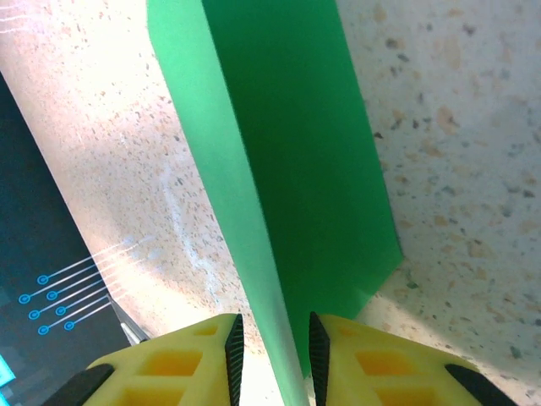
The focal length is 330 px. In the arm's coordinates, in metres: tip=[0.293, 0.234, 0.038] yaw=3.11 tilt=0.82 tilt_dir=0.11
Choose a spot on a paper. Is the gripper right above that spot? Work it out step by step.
Paper: at (304, 169)
Where the gripper would land: (343, 275)
Gap right in the picture ≈ -0.004 m
Gap up in the picture ≈ 0.043 m
Picture right, in the arm's axes = (cos(yaw), sin(yaw)) = (cos(3.11), sin(3.11)) = (-1.000, 0.032)
Picture up, in the arm's axes = (-sin(yaw), cos(yaw)) = (-0.032, -1.000)
Move = gap right · picture right + gap up · picture up = -0.004 · (-1.000, 0.032) + 0.043 · (-0.032, -1.000) = (0.003, -0.043) m
Goal = tip + move = (0.293, 0.234) + (0.003, -0.043) = (0.296, 0.191) m
Length of the move = √(0.003² + (-0.043)²) = 0.043 m
Lined up (within 0.02 m)? 0.043 ≥ 0.02, so no
